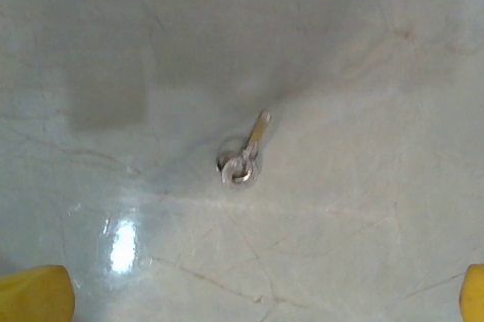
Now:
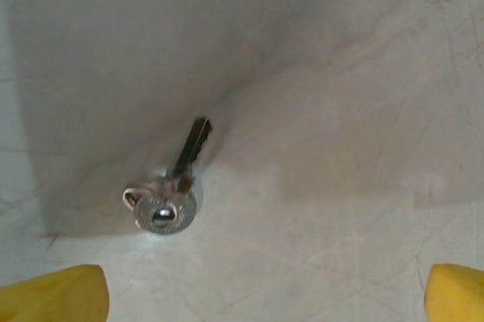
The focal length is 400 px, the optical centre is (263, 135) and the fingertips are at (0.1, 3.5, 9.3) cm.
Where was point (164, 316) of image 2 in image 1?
[231, 253]
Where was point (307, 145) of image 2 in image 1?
[325, 130]
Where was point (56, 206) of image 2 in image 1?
[169, 172]
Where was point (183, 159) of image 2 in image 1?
[252, 139]
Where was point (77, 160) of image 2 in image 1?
[186, 140]
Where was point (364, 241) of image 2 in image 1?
[362, 194]
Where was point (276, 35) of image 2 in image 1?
[309, 62]
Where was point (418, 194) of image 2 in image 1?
[393, 161]
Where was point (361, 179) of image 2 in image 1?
[358, 151]
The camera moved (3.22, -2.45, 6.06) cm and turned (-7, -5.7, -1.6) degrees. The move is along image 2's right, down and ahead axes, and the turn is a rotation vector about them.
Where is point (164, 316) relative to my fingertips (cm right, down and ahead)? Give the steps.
Same point in image 1: (231, 253)
Lens distortion: small
With the camera's turn undone = (231, 253) rotated by (7, 5.7, 1.6) degrees = (269, 201)
Shift in y = 201 - 316 = -115 px
Pixels from centre = 201 - 135 = 66 px
Depth = (focal length * move down - pixels from centre * move ahead) / shift = (400 * (-2.45) - 66 * 6.06) / (-115) = (-980 - 399.96) / (-115) = -1379.96 / (-115) = 12.0 cm
Right of the camera = (x - centre x) * depth / focal length = (164 - 263) * 12.0 / 400 = -3.0 cm
Down from the camera = (y - centre y) * depth / focal length = (316 - 135) * 12.0 / 400 = 5.4 cm
Offset = (right, down, depth) - fingertips = (-3.0, 5.4, 12.0) - (0.1, 3.5, 9.3) = (-3.1, 1.9, 2.7) cm
Between the fingers? no
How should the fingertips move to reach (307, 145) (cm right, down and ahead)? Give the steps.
Same point in image 1: (325, 130)
Lens distortion: small
With the camera's turn undone = (325, 130) rotated by (7, 5.7, 1.6) degrees = (368, 83)
Shift in y = 83 - 145 = -62 px
Pixels from centre = 83 - 135 = -52 px
Depth = (focal length * move down - pixels from centre * move ahead) / shift = (400 * (-2.45) - (-52) * 6.06) / (-62) = (-980 - (-315.12)) / (-62) = -664.88 / (-62) = 10.7 cm
Right of the camera = (x - centre x) * depth / focal length = (307 - 263) * 10.7 / 400 = 1.2 cm
Down from the camera = (y - centre y) * depth / focal length = (145 - 135) * 10.7 / 400 = 0.3 cm
Offset = (right, down, depth) - fingertips = (1.2, 0.3, 10.7) - (0.1, 3.5, 9.3) = (1.1, -3.2, 1.4) cm
Between the fingers? no
